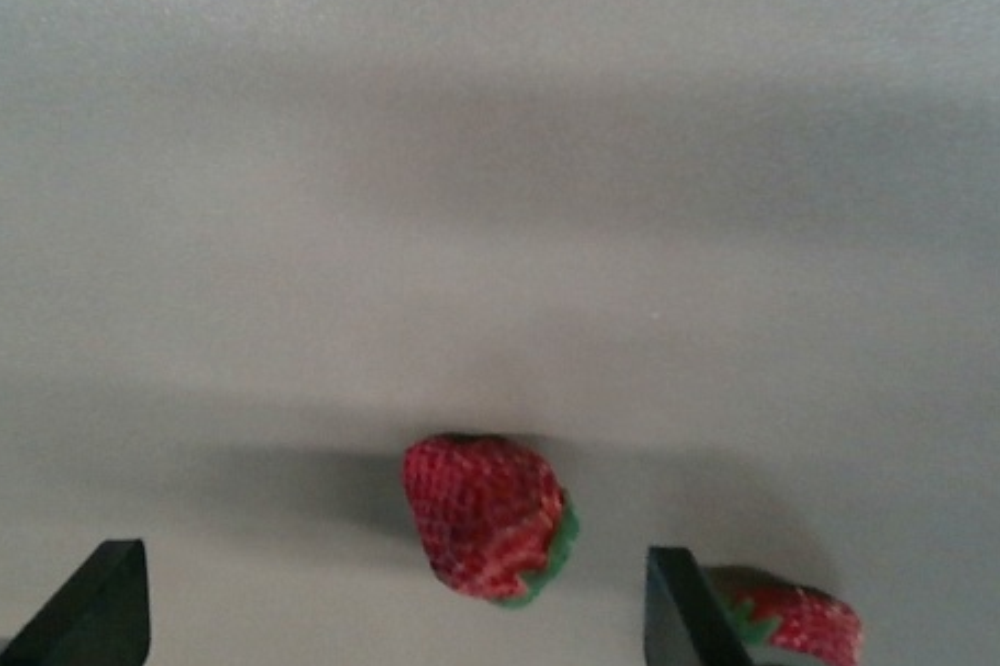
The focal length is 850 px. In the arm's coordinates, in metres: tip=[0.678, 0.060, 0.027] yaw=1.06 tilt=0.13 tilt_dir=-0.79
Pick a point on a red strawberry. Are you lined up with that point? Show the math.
Red strawberry: at (496, 524)
Where the gripper would land: (410, 536)
Offset right in the image ≈ 0.018 m
Offset up in the image ≈ 0.008 m
Image right, in the arm's axes = (cos(yaw), sin(yaw)) = (cos(1.06), sin(1.06)) = (0.489, 0.872)
Image up, in the arm's axes = (-sin(yaw), cos(yaw)) = (-0.872, 0.489)
Move = offset right × image right + offset up × image up = 0.018 × (0.489, 0.872) + 0.008 × (-0.872, 0.489) = (0.002, 0.020) m
New position = tip + move = (0.678, 0.060) + (0.002, 0.020) = (0.680, 0.080) m
Distance to move = √(0.002² + 0.020²) = 0.02010 m
Lined up (within 0.02 m)? 0.02010 ≥ 0.02, so no
